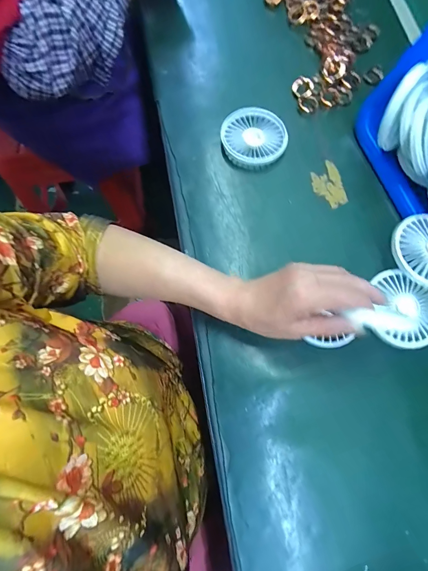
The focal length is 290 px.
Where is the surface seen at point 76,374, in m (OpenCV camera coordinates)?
(-0.099, 0.064, 0.210)

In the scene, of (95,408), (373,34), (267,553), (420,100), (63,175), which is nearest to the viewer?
(95,408)

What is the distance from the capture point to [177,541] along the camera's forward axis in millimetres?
231

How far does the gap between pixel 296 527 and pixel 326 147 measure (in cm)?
46.0

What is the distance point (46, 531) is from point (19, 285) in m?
0.160

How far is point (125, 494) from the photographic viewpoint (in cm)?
20.6

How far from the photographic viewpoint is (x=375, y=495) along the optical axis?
0.974 ft

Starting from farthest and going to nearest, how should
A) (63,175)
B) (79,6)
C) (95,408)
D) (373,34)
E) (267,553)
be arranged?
(63,175) → (373,34) → (79,6) → (267,553) → (95,408)

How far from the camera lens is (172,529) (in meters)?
0.231

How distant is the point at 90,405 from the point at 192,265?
163 mm

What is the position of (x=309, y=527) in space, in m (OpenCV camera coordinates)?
(0.095, 0.238, 0.287)

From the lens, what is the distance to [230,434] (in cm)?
30.7

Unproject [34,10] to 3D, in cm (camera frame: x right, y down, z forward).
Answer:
(-21.8, -33.2, 35.3)

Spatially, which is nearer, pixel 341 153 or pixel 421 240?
pixel 421 240

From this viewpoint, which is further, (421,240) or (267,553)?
(421,240)

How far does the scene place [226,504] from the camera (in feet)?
0.958

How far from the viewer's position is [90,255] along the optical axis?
30.1 cm

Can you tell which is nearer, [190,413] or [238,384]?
[238,384]

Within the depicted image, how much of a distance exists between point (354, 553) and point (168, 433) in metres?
0.217

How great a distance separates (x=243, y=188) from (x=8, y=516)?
1.249 feet

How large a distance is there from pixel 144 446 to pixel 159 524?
0.184 ft

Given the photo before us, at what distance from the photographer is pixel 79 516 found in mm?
164

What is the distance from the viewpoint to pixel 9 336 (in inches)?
7.13
